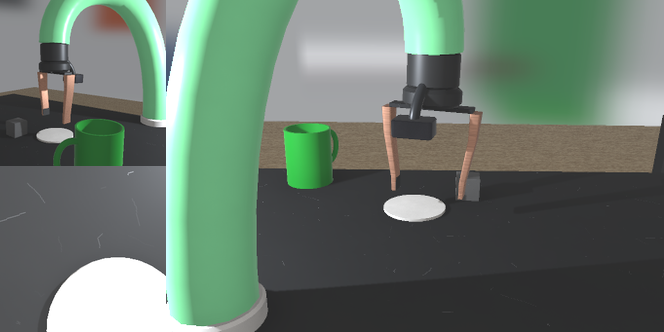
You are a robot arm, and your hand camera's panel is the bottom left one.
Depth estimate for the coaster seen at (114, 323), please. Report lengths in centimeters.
It's 13.1 centimeters away.

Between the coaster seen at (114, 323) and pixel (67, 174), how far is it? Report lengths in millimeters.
It's about 103 millimeters.

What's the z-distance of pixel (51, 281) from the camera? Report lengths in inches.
It's about 5.3 inches away.

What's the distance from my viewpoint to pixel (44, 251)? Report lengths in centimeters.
It's 13.1 centimeters away.

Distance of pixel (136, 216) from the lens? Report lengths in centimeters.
It's about 12.5 centimeters away.

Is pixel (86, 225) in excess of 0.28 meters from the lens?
no

